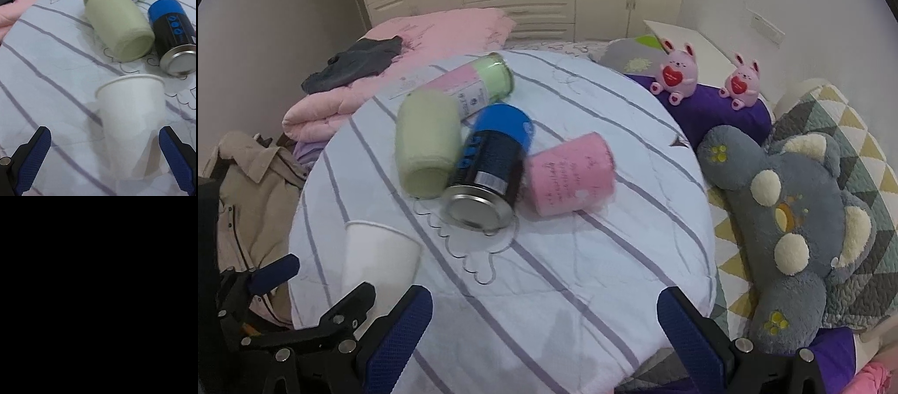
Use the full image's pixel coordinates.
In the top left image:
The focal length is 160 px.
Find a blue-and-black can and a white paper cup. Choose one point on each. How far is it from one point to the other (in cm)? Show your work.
Blue-and-black can: at (174, 39), depth ≈ 17.2 cm
White paper cup: at (131, 119), depth ≈ 12.7 cm
Offset across the image ≈ 10.3 cm
Depth offset = 17.2 − 12.7 = 4.5 cm
Distance = √(offset across the image² + depth offset²) = √(10.3² + 4.5²) = 11.2 cm
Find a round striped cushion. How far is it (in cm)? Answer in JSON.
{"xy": [45, 96], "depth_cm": 21.1}
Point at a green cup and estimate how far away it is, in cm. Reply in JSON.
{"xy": [120, 33], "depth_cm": 19.1}
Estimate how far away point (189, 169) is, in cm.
6.5
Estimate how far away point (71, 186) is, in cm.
15.1
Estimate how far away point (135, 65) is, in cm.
22.6
